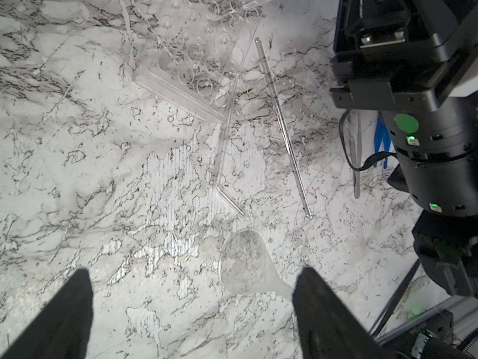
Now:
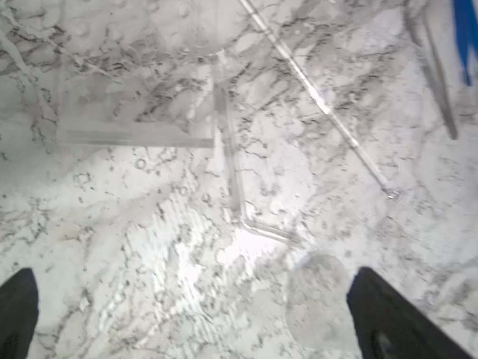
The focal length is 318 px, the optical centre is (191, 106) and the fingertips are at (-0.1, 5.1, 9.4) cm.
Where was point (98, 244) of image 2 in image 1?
[130, 156]
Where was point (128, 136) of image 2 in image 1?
[173, 96]
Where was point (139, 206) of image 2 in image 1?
[160, 144]
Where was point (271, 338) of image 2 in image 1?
[207, 272]
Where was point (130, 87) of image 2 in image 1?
[181, 70]
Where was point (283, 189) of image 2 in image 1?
[245, 177]
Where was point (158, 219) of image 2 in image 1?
[168, 158]
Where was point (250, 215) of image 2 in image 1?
[222, 183]
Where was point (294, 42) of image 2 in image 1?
[280, 89]
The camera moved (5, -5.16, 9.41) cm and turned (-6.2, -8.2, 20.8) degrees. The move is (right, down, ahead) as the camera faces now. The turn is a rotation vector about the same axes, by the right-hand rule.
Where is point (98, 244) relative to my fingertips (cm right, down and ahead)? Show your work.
In image 1: (130, 156)
Lens distortion: small
Without the rotation = (130, 156) rotated by (6.2, 8.2, -20.8) degrees = (191, 131)
Disparity in y = 131 - 244 = -113 px
Pixels from centre = 131 - 106 = 25 px
Depth = (focal length · move down - pixels from centre · move ahead) / disparity = (318 · (-5.16) - 25 · 9.41) / (-113) = (-1640.88 - 235.25) / (-113) = -1876.13 / (-113) = 16.6 cm
Right of the camera ≈ -4.9 cm
Down from the camera ≈ 6.8 cm
From the fingertips = (right, down, depth) - fingertips = (-4.9, 6.8, 16.6) - (-0.1, 5.1, 9.4) = (-4.8, 1.7, 7.2) cm
Between the fingers? no
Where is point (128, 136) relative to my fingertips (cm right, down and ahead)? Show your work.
In image 1: (173, 96)
Lens distortion: small
Without the rotation = (173, 96) rotated by (6.2, 8.2, -20.8) degrees = (209, 61)
Disparity in x = 209 - 128 = 81 px
Pixels from centre = 209 - 191 = 18 px
Depth = (focal length · move right - pixels from centre · move ahead) / disparity = (318 · 5 - 18 · 9.41) / 81 = (1590 - 169.38) / 81 = 1420.62 / 81 = 17.5 cm
Right of the camera = (x - centre x) · depth / focal length = (128 - 191) · 17.5 / 318 = -3.5 cm
Down from the camera = (y - centre y) · depth / focal length = (136 - 106) · 17.5 / 318 = 1.7 cm
From the fingertips = (right, down, depth) - fingertips = (-3.5, 1.7, 17.5) - (-0.1, 5.1, 9.4) = (-3.4, -3.4, 8.1) cm
Between the fingers? no
